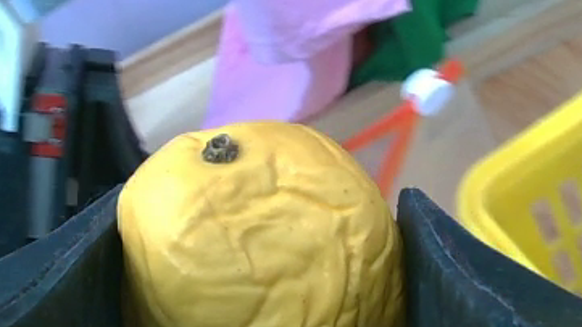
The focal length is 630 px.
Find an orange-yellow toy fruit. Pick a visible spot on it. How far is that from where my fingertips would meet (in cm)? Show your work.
Where the fingertips would meet: pixel (271, 204), depth ≈ 14.9 cm
Orange-yellow toy fruit: pixel (255, 255), depth ≈ 10.8 cm
Forward = object depth - fingertip depth = 10.8 - 14.9 = -4.1 cm
Right of the fingertips ≈ -0.1 cm
Down from the fingertips ≈ 0.3 cm
Distance = √(forward² + right² + down²) = √((-4.1)² + (-0.1)² + 0.3²) = 4.1 cm
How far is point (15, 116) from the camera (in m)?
0.20
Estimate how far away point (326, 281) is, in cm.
10.8
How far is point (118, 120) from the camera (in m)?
0.22
